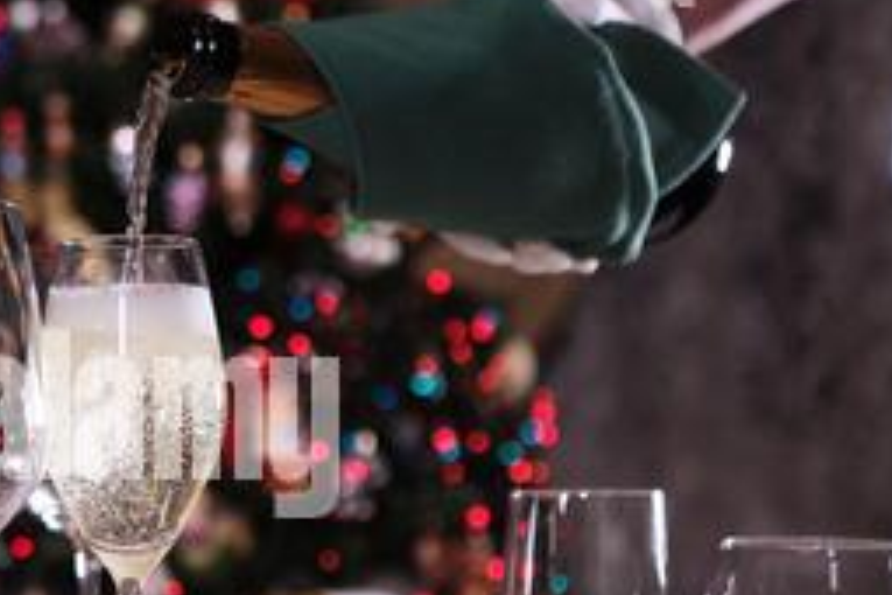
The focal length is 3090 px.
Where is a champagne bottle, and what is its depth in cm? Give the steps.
Position in the image: (306, 92)
Edge pixels: (152, 43), (711, 197)
Apparent size = sqrt((711 - 152)^2 + (197 - 43)^2) = 580 px
Physical size ≈ 26.5 cm
Distance = focal length * physical size / apparent size = 3090 * 26.5 / 580 = 141.2 cm
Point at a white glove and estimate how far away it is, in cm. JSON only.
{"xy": [589, 5], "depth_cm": 154.6}
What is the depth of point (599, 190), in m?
1.494
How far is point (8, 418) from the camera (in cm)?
127.1
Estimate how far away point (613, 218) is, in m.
1.501
